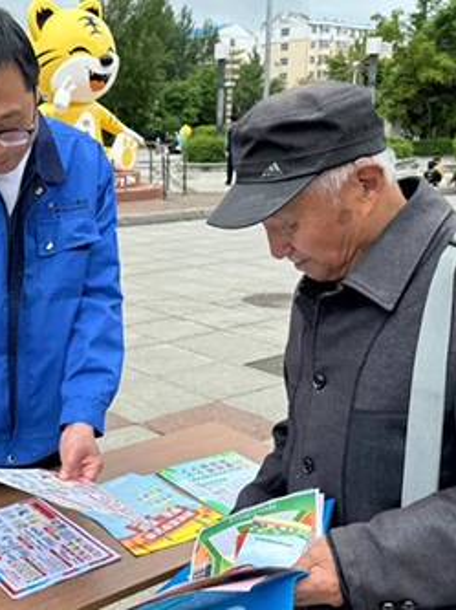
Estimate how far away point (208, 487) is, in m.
1.81
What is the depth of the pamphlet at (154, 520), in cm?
160.7
